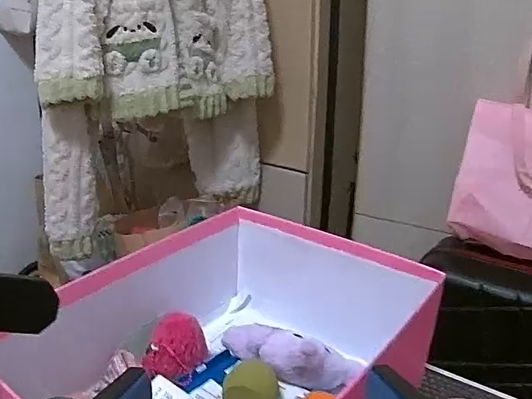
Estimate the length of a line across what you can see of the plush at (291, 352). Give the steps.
Real span ≈ 3.7 cm
Endpoints: (281, 380), (298, 334)
Apparent span = √((298 - 281)² + (380 - 334)²) = 49 px
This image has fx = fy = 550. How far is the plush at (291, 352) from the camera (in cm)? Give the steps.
Distance = focal length × real span / apparent span = 550 × 3.7 / 49 = 41.5 cm
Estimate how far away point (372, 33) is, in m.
1.054
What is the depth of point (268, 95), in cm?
123.2
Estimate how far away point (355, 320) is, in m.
0.463
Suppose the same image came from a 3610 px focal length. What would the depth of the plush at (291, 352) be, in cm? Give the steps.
Distance = focal length × real span / apparent span = 3610 × 3.7 / 49 = 272.6 cm
